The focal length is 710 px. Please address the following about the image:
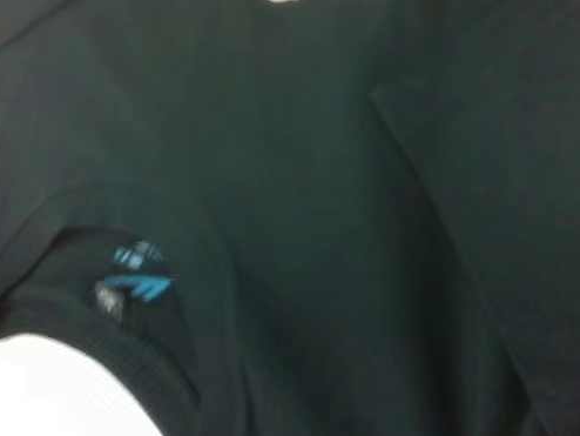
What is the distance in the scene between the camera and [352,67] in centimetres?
28.2

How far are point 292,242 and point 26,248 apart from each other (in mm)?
157

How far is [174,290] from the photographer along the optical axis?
309mm

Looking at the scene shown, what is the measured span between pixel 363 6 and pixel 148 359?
0.172 m

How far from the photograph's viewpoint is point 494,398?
8.86 inches

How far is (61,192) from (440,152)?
7.81 inches

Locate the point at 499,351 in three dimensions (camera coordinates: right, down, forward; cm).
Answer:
(6.8, 4.3, 22.8)

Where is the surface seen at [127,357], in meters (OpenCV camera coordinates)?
(-0.071, 0.062, 0.315)

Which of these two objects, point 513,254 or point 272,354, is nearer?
point 513,254

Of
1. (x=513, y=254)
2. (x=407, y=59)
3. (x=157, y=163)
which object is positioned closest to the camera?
(x=513, y=254)

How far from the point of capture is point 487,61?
0.820ft

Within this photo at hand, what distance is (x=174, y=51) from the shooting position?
340 millimetres

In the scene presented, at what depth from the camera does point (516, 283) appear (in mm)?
228

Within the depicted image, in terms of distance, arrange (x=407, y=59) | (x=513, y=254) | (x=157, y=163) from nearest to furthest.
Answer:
(x=513, y=254)
(x=407, y=59)
(x=157, y=163)

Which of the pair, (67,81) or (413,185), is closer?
(413,185)

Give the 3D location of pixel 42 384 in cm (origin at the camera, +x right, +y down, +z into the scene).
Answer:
(-11.6, 7.9, 34.0)

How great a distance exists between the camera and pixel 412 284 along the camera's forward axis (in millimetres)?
250

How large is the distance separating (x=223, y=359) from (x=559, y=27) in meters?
0.174

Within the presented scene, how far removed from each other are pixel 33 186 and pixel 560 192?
26.3cm

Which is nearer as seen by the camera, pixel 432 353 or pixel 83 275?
pixel 432 353

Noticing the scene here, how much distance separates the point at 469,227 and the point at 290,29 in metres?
0.120

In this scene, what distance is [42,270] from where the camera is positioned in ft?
1.164

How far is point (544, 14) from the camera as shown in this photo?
242 millimetres
